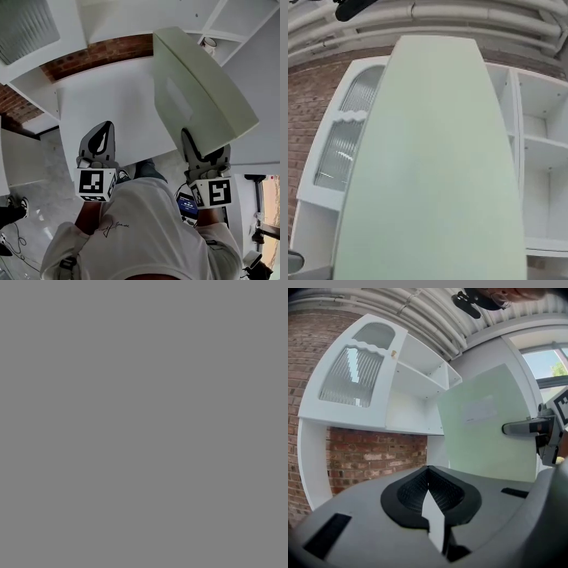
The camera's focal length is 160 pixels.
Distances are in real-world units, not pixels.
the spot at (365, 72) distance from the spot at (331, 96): 63.2cm
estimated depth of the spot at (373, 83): 63.3cm
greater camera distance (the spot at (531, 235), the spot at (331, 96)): The spot at (331, 96)
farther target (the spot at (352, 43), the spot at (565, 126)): The spot at (352, 43)
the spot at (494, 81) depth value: 68.8cm
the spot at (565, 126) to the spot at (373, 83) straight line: 82.6cm
